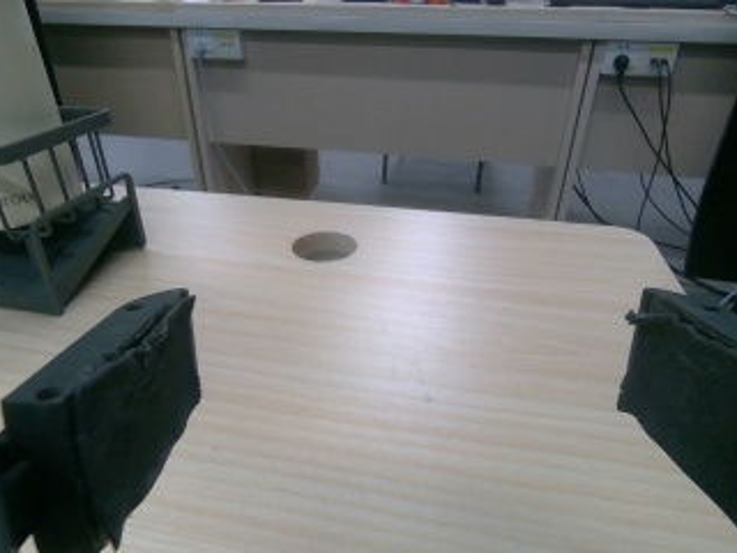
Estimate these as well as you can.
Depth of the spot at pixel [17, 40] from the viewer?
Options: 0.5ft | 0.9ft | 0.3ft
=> 0.9ft
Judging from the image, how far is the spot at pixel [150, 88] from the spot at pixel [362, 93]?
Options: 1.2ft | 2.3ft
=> 2.3ft
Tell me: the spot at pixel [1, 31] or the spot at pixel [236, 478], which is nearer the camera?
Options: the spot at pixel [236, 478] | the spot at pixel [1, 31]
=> the spot at pixel [236, 478]
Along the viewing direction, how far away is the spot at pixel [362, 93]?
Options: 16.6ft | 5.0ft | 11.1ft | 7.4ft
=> 5.0ft
